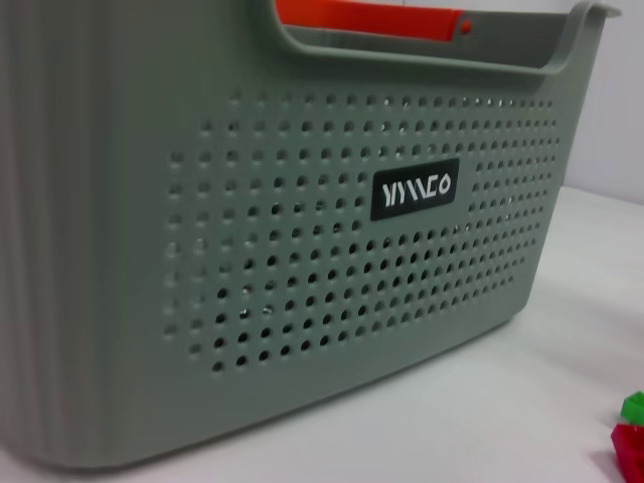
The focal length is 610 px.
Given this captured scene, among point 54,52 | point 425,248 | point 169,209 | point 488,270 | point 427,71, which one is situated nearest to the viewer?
point 54,52

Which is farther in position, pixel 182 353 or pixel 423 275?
pixel 423 275

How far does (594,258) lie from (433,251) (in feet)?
1.109

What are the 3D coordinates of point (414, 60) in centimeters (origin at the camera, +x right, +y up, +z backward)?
(3.8, 7.2, -23.8)

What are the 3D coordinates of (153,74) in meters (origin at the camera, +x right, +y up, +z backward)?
(-0.049, 0.051, -0.184)

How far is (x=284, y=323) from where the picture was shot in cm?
25.0

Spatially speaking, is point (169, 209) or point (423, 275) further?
point (423, 275)

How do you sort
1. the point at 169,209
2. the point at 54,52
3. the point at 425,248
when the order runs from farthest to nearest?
1. the point at 425,248
2. the point at 169,209
3. the point at 54,52

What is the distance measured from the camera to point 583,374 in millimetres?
350

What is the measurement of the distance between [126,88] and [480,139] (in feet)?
0.582

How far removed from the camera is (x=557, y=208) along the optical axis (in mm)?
754

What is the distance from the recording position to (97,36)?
6.80 inches

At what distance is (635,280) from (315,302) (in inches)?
14.86

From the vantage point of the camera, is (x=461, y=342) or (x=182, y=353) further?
(x=461, y=342)

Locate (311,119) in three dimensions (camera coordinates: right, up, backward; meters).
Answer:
(-0.002, 0.047, -0.226)

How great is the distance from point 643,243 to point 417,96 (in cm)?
49.0

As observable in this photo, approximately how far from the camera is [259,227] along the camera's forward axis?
227mm

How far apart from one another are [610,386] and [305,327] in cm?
19.0

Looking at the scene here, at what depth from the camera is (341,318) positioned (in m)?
0.276

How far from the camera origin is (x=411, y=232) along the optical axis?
28.2 cm

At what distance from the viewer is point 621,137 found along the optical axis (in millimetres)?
838

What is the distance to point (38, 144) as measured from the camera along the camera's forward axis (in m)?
0.181

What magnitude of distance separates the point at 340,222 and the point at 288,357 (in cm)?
6.1
